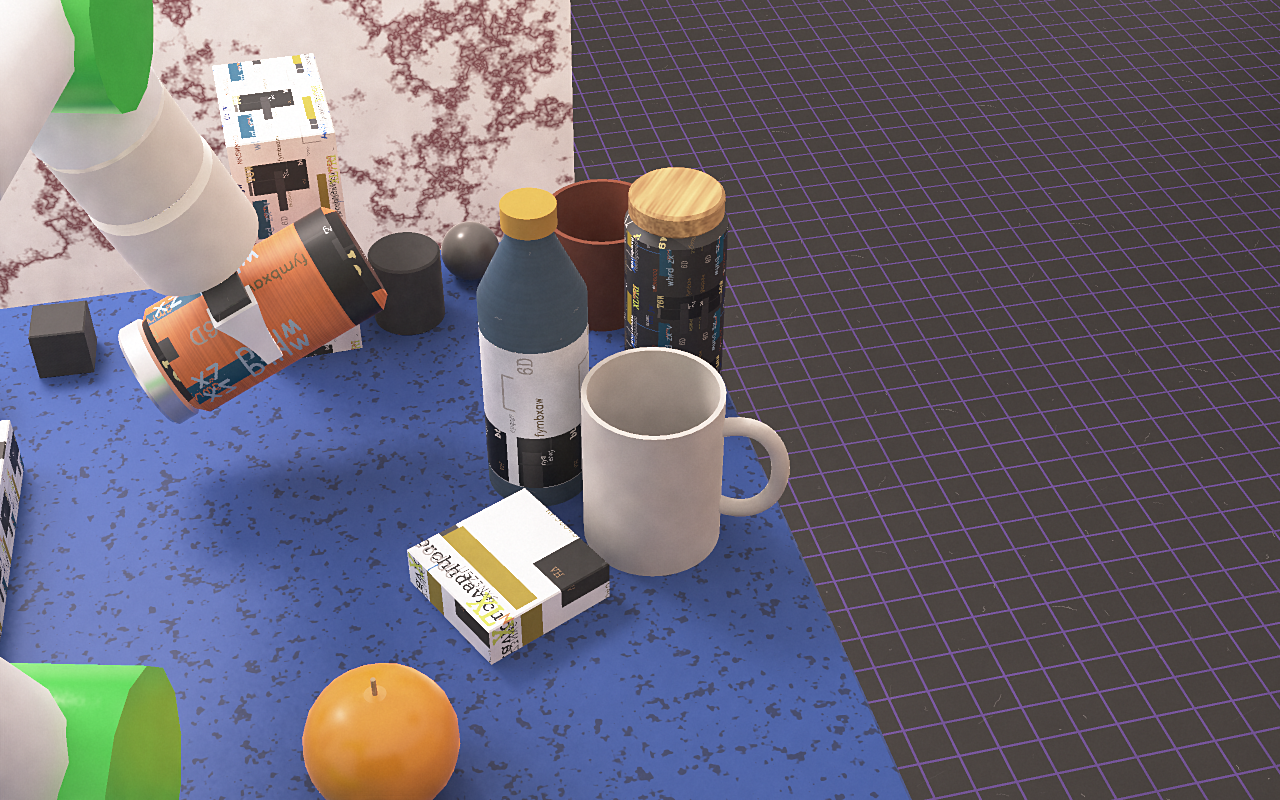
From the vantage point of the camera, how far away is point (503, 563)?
35.40 inches

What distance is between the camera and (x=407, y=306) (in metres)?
1.078

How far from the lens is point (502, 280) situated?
2.902ft

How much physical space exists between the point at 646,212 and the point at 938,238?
1.381 metres

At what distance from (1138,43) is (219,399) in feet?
6.970

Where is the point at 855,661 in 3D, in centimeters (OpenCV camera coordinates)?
(21.7, 26.4, 169.2)

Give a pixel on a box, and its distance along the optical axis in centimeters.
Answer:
(508, 574), 89.3 centimeters

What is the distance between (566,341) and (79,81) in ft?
0.950

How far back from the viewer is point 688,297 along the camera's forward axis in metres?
0.981

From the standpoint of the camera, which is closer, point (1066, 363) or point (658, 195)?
point (658, 195)

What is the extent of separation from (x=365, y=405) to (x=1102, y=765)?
35.15 inches

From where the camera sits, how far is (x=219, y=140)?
1442 millimetres

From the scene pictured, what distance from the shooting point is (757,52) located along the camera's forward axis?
2669mm

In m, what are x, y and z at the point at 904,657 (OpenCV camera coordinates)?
(0.267, 0.260, 1.697)

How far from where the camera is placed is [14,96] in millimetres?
616

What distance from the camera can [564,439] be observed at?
94.4 cm

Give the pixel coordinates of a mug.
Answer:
(665, 478)

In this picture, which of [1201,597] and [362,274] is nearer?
[362,274]
